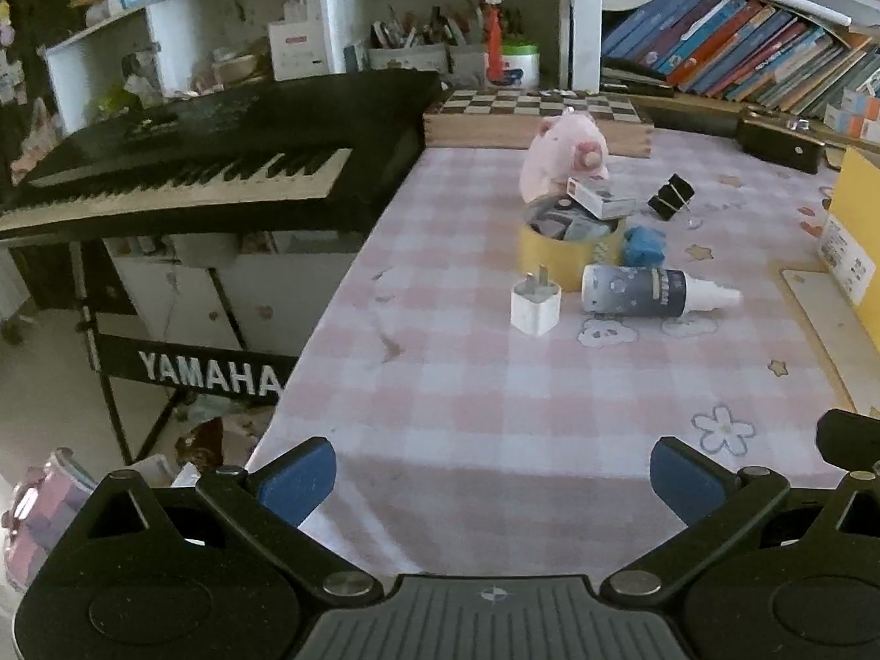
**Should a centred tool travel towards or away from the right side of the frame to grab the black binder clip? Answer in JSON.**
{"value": "towards"}

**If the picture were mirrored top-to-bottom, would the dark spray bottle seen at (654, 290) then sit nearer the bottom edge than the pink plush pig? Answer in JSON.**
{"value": "no"}

